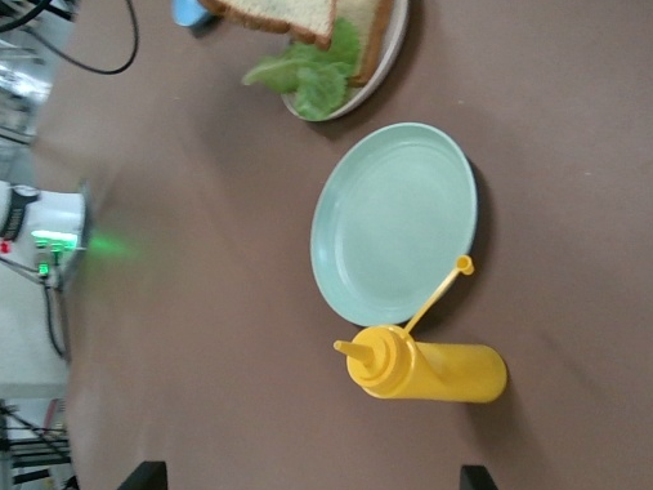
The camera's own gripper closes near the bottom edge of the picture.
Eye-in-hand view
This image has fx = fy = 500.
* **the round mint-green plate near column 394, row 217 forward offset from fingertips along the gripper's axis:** 34 cm
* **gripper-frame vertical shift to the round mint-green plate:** up by 10 cm
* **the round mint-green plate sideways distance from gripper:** right by 6 cm
